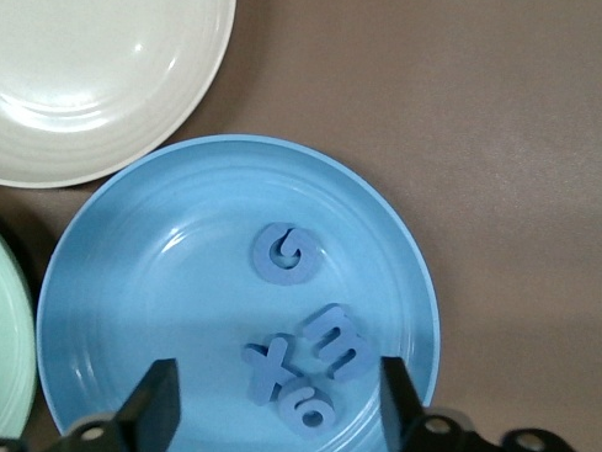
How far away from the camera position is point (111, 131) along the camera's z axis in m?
0.25

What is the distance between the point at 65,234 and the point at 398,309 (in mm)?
171

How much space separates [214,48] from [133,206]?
9.1cm

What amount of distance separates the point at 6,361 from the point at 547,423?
0.29m

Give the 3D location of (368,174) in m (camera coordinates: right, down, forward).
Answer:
(0.036, -0.028, 0.255)

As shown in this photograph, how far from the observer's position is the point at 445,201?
254 mm

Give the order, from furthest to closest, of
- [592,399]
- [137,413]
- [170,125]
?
[592,399]
[170,125]
[137,413]

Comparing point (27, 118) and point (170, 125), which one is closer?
point (170, 125)

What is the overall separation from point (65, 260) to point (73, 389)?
67mm

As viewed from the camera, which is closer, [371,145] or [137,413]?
[137,413]

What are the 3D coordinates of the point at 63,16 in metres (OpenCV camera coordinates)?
(-0.130, -0.114, 0.255)

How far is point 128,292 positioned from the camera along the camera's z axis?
259 mm

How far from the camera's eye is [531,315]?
25.5 centimetres

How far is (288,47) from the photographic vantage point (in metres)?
0.25

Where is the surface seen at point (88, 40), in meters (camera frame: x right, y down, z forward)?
(-0.116, -0.101, 0.255)

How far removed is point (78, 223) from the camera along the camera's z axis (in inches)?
9.37

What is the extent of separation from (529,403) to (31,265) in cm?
28.2

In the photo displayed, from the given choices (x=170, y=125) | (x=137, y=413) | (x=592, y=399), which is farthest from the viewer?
(x=592, y=399)

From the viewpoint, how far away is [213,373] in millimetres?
261

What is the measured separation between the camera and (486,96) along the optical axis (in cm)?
24.9

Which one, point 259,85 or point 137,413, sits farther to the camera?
point 259,85

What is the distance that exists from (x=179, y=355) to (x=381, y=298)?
11.2cm

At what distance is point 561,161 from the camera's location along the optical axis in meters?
0.25
